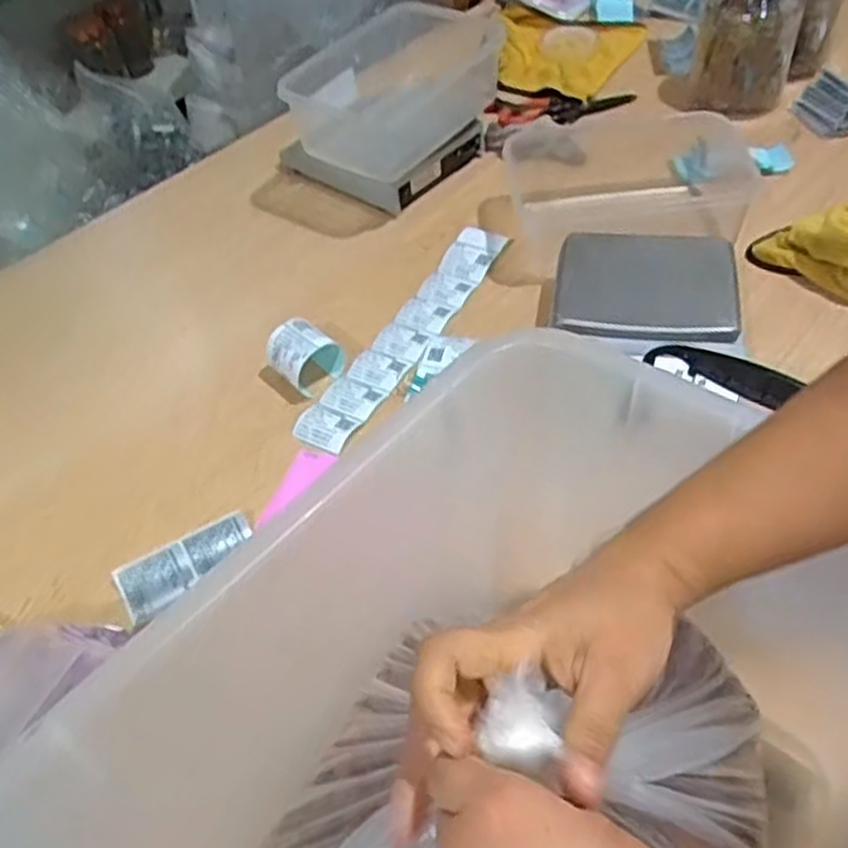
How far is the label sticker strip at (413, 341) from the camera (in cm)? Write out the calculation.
Opposite edges: (497, 234), (309, 447)
True size ≈ 31.5 cm
Apparent size = √((497 - 309)² + (447 - 234)²) = 284 px
Focal length ≈ 810 px
Depth = focal length × true size / apparent size = 810 × 31.5 / 284 = 89.8 cm
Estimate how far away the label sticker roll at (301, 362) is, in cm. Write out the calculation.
Opposite edges: (277, 326), (336, 378)
True size ≈ 8.3 cm
Apparent size = √((336 - 277)² + (378 - 326)²) = 79 px
Depth = focal length × true size / apparent size = 810 × 8.3 / 79 = 85.1 cm
